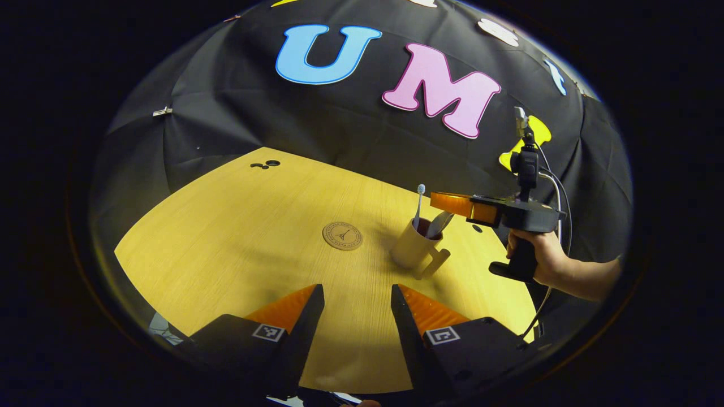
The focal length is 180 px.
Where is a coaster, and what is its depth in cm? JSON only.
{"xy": [340, 233], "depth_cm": 38.8}
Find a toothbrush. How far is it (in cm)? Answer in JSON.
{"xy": [416, 222], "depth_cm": 34.8}
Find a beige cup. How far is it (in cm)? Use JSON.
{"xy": [413, 246], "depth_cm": 32.8}
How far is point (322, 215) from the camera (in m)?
0.425
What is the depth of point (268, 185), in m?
0.455
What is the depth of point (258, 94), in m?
0.443
